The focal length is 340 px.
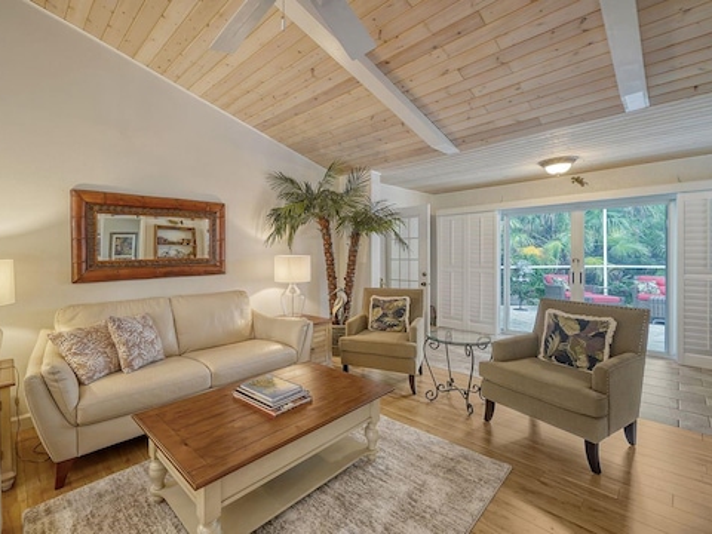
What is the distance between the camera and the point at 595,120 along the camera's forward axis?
3268 millimetres

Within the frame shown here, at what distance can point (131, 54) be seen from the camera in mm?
2698

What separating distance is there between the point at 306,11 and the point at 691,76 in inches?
107

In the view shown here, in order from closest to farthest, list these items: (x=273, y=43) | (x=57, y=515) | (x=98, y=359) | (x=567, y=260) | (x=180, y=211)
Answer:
1. (x=57, y=515)
2. (x=98, y=359)
3. (x=273, y=43)
4. (x=180, y=211)
5. (x=567, y=260)

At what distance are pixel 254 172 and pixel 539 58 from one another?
9.08ft

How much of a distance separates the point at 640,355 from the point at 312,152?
3.59 meters

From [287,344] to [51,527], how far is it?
6.31 ft

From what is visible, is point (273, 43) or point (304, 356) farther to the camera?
point (304, 356)

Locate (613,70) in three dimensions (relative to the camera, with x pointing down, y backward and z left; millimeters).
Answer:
(-1388, -2667, -1769)

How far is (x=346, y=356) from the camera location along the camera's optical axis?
3.37m

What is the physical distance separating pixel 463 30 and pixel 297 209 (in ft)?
7.10

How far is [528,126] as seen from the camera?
342 cm

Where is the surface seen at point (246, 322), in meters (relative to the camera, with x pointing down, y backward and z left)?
(0.56, -3.29, 1.13)

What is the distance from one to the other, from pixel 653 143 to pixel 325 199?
340 cm

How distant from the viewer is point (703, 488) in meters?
2.16

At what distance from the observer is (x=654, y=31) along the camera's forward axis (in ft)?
7.85

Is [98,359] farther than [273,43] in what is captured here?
No

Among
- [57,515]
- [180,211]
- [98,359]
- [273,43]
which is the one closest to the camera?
[57,515]

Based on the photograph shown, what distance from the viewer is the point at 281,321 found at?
10.6ft

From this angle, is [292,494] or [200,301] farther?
[200,301]

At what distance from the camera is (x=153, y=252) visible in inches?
115

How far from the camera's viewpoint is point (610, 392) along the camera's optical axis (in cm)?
218

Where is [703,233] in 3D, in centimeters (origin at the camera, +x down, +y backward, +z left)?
(-36, -424, -368)
